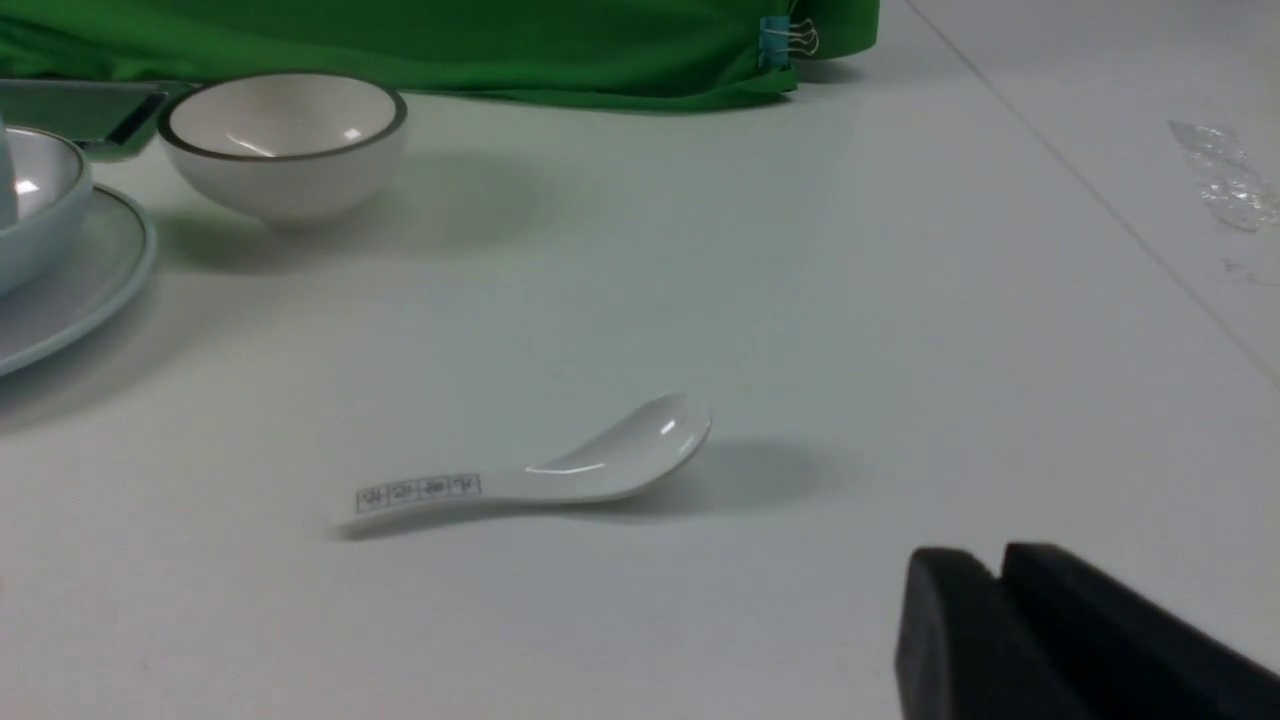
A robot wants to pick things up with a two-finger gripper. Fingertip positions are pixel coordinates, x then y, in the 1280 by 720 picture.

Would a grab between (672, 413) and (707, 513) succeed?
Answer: Yes

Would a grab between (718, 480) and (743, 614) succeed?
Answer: No

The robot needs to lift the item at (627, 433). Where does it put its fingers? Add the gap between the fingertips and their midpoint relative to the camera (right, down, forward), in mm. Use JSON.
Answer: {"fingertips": [[596, 399], [649, 550]], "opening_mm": 81, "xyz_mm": [-14, 33, 329]}

